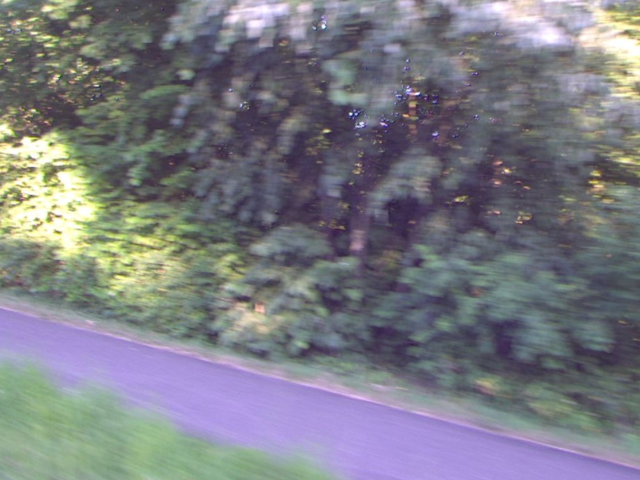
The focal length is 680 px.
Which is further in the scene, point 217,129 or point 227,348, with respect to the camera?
point 227,348

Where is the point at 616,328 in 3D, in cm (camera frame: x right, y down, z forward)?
(349, 99, 768)

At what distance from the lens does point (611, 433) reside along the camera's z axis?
275 inches

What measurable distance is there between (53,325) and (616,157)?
805 cm

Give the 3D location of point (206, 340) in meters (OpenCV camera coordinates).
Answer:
(-1.65, 1.43, 10.27)

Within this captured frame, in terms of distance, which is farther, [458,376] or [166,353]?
[166,353]

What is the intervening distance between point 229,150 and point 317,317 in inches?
133

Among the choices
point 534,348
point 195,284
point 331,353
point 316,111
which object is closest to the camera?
point 534,348

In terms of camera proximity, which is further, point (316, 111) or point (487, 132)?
point (316, 111)

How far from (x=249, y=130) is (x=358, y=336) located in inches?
126

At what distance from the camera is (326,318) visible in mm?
9336

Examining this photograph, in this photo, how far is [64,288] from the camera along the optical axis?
481 inches

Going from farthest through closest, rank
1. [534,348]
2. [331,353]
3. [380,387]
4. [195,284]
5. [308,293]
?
[195,284]
[331,353]
[308,293]
[380,387]
[534,348]

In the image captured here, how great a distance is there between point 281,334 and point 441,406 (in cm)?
279

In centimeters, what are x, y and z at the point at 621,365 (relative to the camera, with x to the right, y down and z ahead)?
(346, 138, 746)

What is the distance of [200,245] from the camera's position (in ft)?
34.3

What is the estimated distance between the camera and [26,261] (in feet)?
42.7

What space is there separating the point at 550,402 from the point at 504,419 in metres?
0.52

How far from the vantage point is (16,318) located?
33.6 ft

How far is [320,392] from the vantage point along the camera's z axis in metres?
7.16

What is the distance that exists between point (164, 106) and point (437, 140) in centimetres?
398

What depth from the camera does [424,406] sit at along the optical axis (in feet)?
22.5

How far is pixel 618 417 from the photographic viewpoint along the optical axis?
256 inches
